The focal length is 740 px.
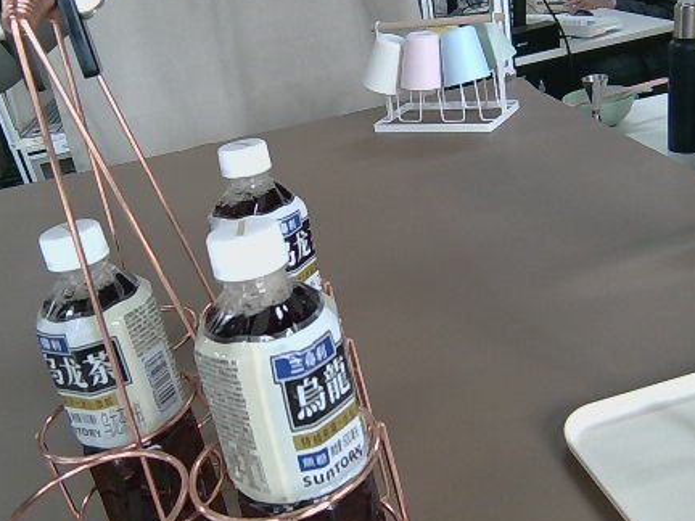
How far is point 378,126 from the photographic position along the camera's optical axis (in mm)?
1360

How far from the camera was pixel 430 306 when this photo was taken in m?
0.750

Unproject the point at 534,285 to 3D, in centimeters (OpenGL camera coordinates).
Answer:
(19.0, -2.5, -75.2)

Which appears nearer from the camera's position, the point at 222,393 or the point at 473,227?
the point at 222,393

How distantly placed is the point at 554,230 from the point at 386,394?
1.109ft

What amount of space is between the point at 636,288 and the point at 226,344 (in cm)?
52.3

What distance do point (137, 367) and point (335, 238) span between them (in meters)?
0.578

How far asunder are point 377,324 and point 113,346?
0.395 metres

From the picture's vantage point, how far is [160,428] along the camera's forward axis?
15.74 inches

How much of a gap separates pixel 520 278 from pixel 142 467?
0.477 metres

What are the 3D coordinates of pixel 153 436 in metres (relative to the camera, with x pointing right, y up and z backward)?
(-0.104, -0.095, -0.398)

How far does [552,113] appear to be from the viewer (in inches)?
49.62

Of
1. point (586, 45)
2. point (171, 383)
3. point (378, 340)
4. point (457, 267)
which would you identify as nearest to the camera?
point (171, 383)

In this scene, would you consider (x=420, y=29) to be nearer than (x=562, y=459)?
No

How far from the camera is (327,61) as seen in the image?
2039 millimetres

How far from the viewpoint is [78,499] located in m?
0.579

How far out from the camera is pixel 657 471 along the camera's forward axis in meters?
0.493

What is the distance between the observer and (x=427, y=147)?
48.22 inches

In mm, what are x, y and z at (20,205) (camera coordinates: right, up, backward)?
(-594, 100, -1354)

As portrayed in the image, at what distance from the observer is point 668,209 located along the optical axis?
33.47 inches

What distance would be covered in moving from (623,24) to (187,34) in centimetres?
130.0

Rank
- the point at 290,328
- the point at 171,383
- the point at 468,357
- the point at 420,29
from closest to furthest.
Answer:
the point at 290,328, the point at 171,383, the point at 468,357, the point at 420,29
